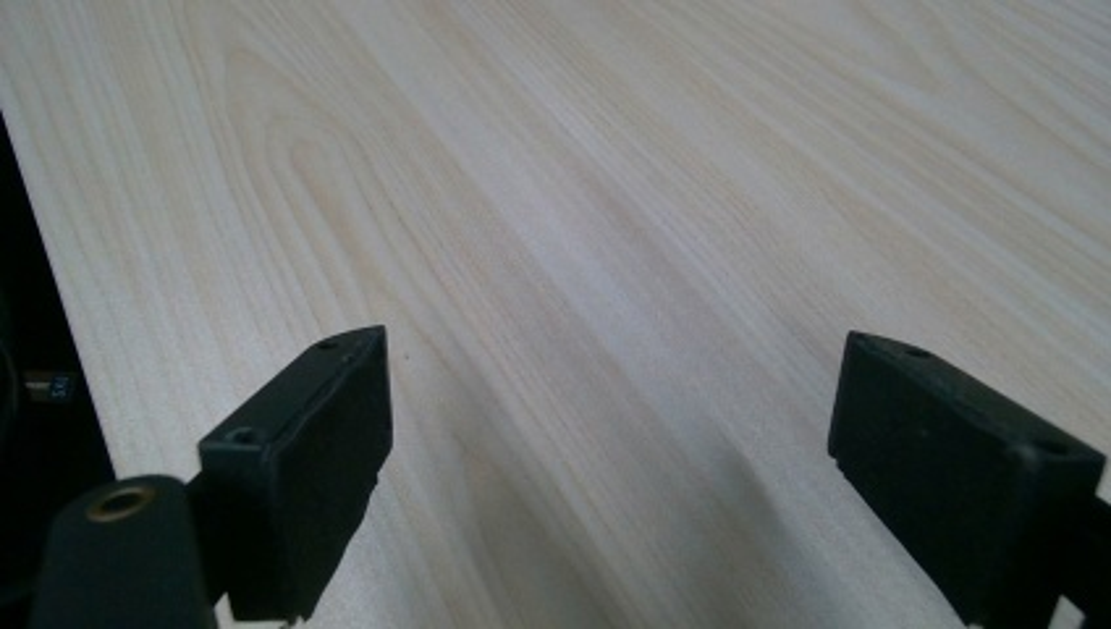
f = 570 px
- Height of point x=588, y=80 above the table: 0 centimeters
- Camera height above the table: 13 centimeters
